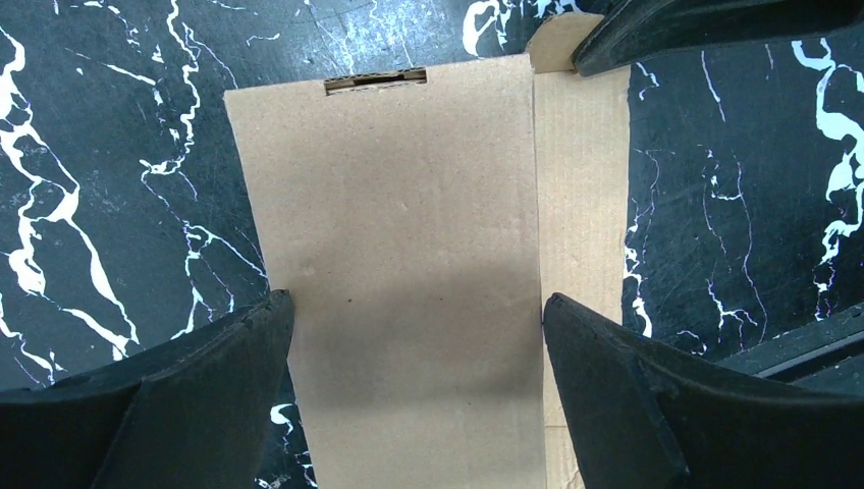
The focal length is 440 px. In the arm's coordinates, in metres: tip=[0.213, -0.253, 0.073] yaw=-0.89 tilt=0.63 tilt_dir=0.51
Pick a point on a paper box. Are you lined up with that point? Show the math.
Paper box: pixel (436, 173)
Going straight down, the gripper lands at: (417, 301)
Offset right in the image ≈ 0.005 m
Offset up in the image ≈ 0.043 m
Image right, in the arm's axes = (cos(yaw), sin(yaw)) = (cos(-0.89), sin(-0.89)) = (0.629, -0.777)
Image up, in the arm's axes = (-sin(yaw), cos(yaw)) = (0.777, 0.629)
Move = offset right × image right + offset up × image up = 0.005 × (0.629, -0.777) + 0.043 × (0.777, 0.629) = (0.037, 0.023) m
Target = tip + move = (0.213, -0.253) + (0.037, 0.023) = (0.250, -0.230) m
Length of the move = √(0.037² + 0.023²) = 0.044 m
Lined up (within 0.02 m)? 0.044 ≥ 0.02, so no
